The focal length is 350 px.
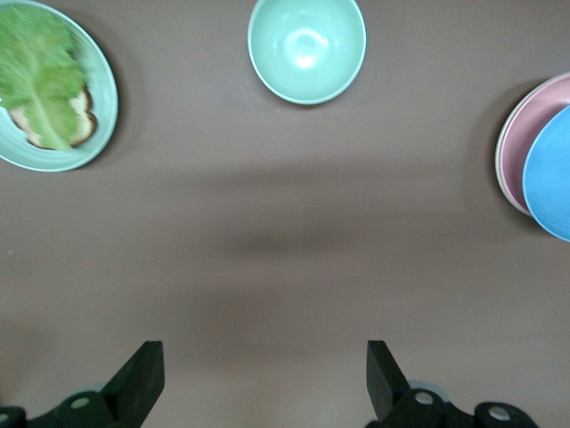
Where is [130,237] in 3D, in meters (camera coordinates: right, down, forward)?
(-0.230, 0.029, 0.503)

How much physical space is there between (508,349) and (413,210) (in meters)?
0.305

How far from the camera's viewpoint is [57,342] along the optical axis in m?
0.550

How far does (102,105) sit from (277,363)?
0.462 metres

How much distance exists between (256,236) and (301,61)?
0.245 meters

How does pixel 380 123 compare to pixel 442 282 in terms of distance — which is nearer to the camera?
pixel 380 123

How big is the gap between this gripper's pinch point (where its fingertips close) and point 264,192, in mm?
340

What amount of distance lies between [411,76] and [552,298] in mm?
420

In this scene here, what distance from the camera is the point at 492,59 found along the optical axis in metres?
0.449

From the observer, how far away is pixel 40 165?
1.502 ft

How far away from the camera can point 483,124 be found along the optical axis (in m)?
0.471

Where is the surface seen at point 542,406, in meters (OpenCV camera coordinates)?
(0.450, 0.332, 0.606)

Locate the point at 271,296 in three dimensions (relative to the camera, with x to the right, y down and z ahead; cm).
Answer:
(-2.6, 12.1, 53.3)

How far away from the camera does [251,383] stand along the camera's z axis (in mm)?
578

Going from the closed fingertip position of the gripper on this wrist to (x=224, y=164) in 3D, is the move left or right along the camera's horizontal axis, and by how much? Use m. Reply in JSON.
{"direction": "left", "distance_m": 0.077}

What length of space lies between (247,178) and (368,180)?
17.1 cm

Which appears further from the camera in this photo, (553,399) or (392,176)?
(553,399)

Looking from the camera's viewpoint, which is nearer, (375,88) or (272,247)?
(375,88)

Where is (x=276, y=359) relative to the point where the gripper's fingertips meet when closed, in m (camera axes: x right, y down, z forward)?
(-0.008, 0.171, 0.402)

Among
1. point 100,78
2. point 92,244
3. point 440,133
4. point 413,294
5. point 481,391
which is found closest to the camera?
point 100,78

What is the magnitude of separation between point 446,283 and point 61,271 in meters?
0.590

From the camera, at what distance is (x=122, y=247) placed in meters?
0.507

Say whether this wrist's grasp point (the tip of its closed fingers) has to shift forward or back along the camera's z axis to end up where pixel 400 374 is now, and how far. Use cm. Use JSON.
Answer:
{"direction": "back", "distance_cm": 4.4}

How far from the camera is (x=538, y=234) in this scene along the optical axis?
518 mm

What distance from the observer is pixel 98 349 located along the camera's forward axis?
1.820 ft

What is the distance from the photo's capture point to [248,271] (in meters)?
0.521

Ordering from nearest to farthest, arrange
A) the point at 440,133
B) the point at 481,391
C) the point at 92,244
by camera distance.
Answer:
the point at 440,133 < the point at 92,244 < the point at 481,391
